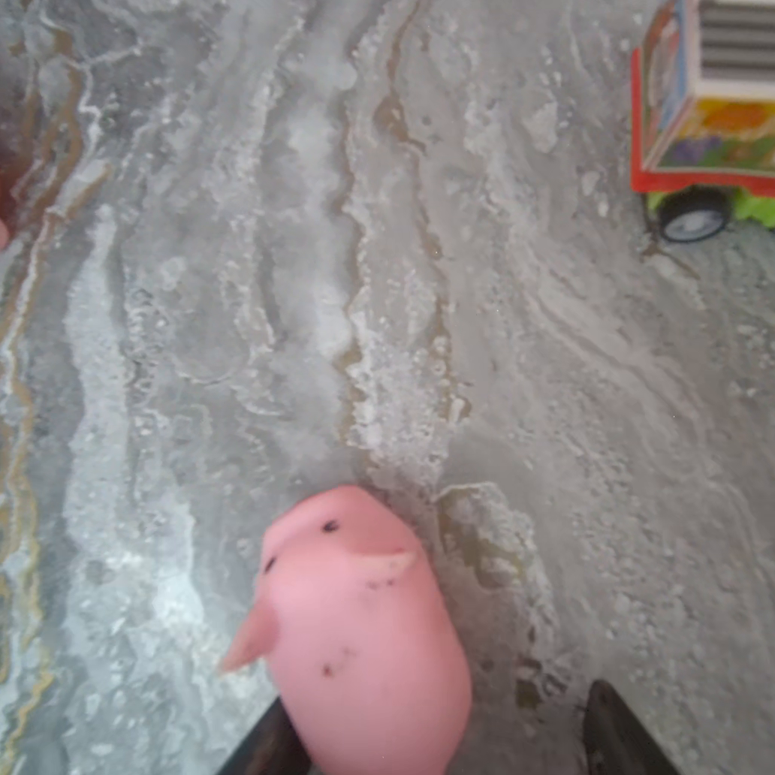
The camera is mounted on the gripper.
- planar TCP move to the pink pig at (360, 647): 13 millimetres to the left, 26 millimetres up.
